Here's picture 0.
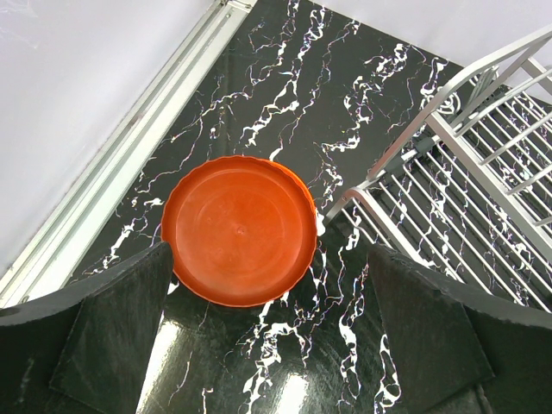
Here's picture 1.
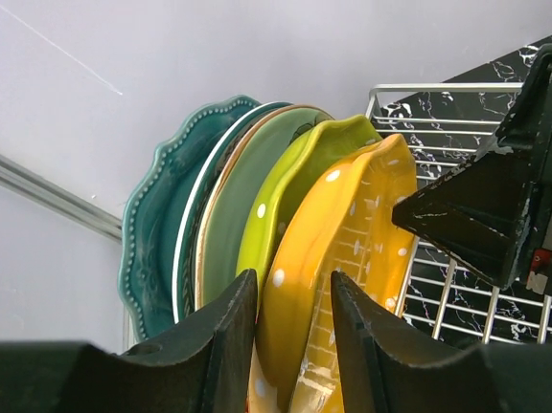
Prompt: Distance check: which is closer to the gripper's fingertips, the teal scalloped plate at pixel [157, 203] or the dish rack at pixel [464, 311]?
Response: teal scalloped plate

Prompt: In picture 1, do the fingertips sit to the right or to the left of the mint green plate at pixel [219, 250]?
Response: right

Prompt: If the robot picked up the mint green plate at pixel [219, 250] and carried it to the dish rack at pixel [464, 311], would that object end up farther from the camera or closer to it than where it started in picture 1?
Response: farther

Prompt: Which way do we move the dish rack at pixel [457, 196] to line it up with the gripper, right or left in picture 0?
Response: left

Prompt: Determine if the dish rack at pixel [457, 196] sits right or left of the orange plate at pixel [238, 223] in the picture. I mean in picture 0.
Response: right

